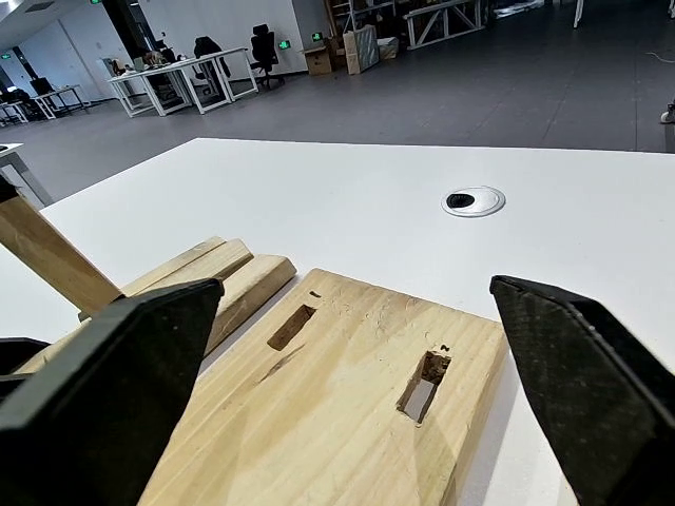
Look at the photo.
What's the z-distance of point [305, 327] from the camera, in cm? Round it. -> 19
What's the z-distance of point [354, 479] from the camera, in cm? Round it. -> 12
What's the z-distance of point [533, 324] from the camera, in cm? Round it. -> 8
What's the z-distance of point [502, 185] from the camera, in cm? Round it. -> 32
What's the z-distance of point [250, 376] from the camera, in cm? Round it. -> 17
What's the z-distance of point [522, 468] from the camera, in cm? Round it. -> 14
